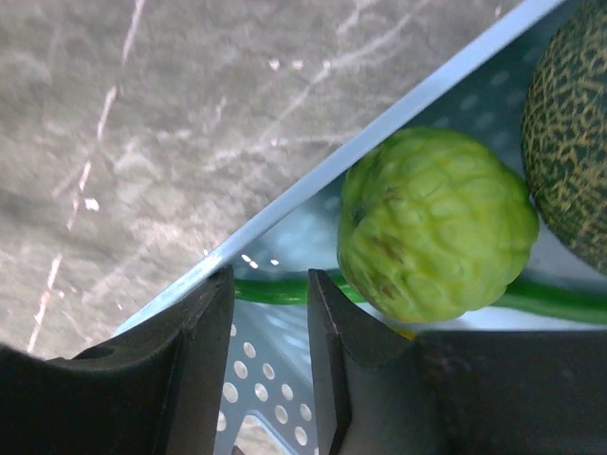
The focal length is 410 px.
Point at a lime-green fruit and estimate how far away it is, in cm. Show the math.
Position in the image: (440, 225)
Edge pixels: (366, 298), (494, 156)
Span in pixels = sqrt((494 - 366)^2 + (298 - 156)^2) = 191 px
True span ≈ 6.4 cm
Distance = focal length * true span / span in pixels = 410 * 6.4 / 191 = 13.7 cm
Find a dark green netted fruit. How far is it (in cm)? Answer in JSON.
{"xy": [602, 118], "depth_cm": 10.2}
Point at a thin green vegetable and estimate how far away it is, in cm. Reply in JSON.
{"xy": [532, 298], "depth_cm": 19.0}
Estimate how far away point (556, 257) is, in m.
0.191
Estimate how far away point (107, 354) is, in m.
0.072
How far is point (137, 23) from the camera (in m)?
0.193
